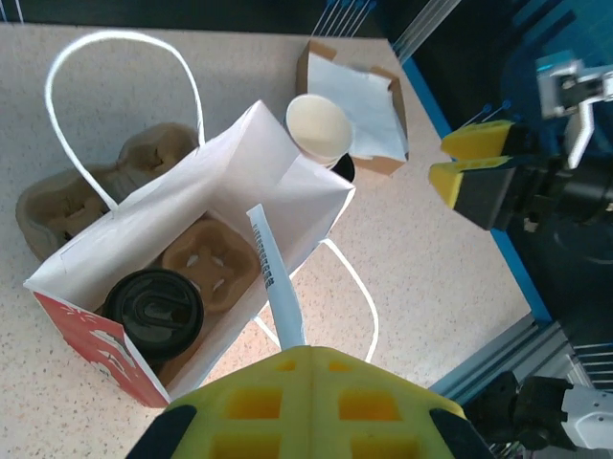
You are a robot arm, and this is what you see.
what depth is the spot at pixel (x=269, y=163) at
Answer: 13.3 in
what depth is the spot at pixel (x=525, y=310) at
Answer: 29.9 in
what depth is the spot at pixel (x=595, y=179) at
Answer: 11.1 in
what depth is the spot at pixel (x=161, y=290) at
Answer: 13.7 in
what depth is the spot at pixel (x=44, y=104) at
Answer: 19.1 in
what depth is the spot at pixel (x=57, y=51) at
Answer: 20.5 in
